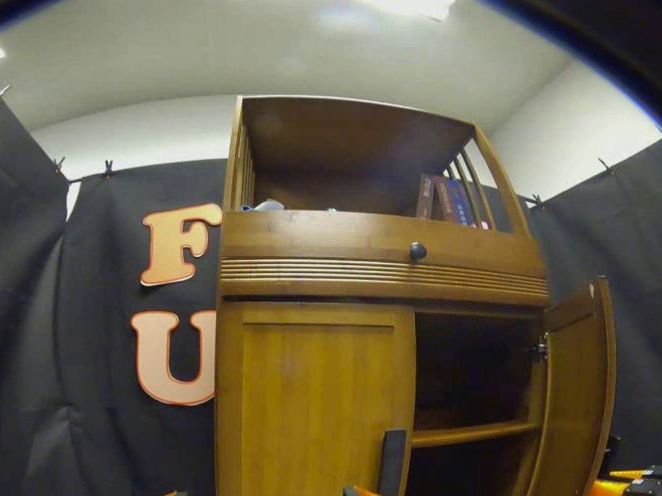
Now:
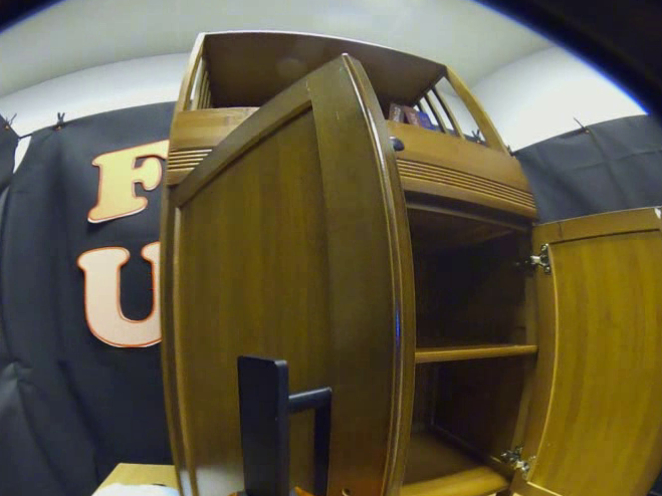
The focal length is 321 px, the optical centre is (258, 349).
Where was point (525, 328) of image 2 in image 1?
[528, 408]
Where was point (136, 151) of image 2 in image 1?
[183, 213]
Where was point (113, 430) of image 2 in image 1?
[154, 472]
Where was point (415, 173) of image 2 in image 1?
[434, 278]
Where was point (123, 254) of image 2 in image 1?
[173, 319]
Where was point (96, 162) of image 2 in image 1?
[147, 221]
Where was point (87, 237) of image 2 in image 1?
[140, 298]
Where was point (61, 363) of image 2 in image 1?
[110, 410]
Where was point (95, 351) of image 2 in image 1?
[144, 404]
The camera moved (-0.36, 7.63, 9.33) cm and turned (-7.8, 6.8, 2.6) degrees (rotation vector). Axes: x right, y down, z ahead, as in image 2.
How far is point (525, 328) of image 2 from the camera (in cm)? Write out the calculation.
Match in image 1: (528, 408)
Lens distortion: too large to triangulate
Depth by eye ≈ 39.2 cm
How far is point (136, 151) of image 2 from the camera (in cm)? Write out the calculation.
Match in image 1: (183, 213)
Lens distortion: too large to triangulate
Depth by eye ≈ 76.8 cm
